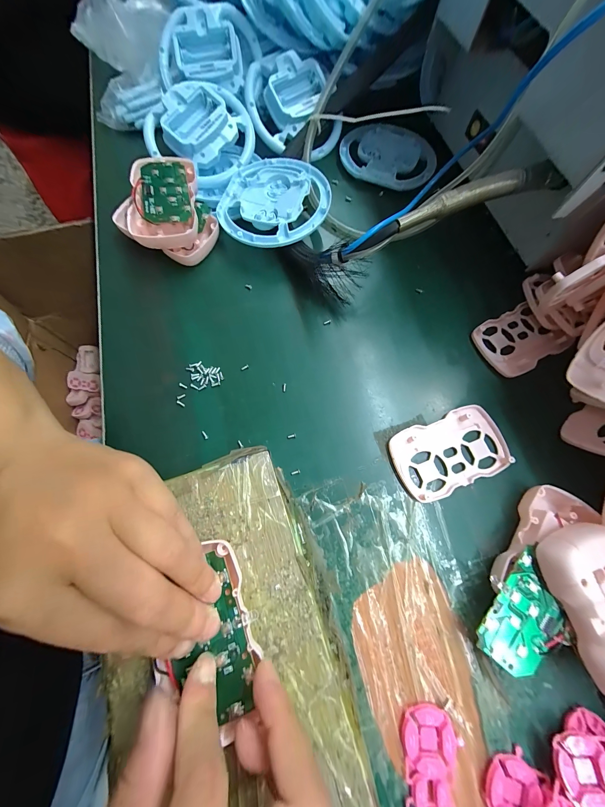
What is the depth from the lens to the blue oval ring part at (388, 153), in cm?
30.7
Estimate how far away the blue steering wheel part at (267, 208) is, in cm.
26.9
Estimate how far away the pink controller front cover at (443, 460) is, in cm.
21.7
